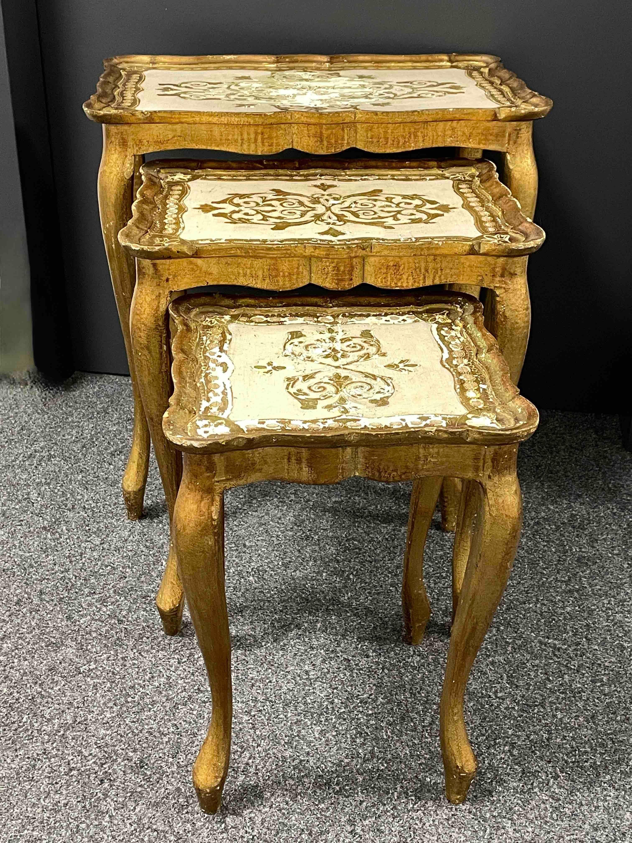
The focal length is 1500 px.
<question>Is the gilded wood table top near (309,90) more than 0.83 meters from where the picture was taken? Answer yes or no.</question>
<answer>yes</answer>
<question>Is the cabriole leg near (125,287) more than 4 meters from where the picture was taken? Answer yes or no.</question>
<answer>no</answer>
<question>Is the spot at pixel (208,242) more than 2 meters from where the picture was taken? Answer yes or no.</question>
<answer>no</answer>
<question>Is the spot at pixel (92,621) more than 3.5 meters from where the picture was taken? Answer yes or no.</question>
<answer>no</answer>
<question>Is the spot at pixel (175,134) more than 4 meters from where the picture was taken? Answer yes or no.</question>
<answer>no</answer>
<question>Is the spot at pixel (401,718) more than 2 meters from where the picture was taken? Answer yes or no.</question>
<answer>no</answer>
